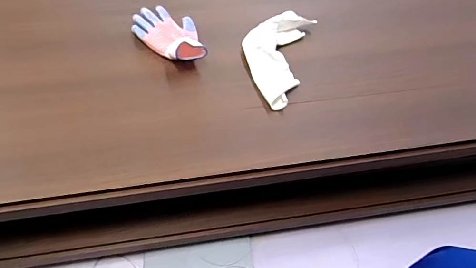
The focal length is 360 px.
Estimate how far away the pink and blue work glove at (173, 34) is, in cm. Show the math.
Edge pixels: (132, 21), (206, 50)
Actual size: about 16.4 cm
Apparent size = sqrt((206 - 132)^2 + (50 - 21)^2) = 79 px
Depth = focal length * actual size / apparent size = 360 * 16.4 / 79 = 74.7 cm
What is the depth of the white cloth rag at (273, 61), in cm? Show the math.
Edge pixels: (295, 13), (269, 107)
Actual size: about 19.5 cm
Apparent size = sqrt((295 - 269)^2 + (107 - 13)^2) = 98 px
Depth = focal length * actual size / apparent size = 360 * 19.5 / 98 = 71.6 cm
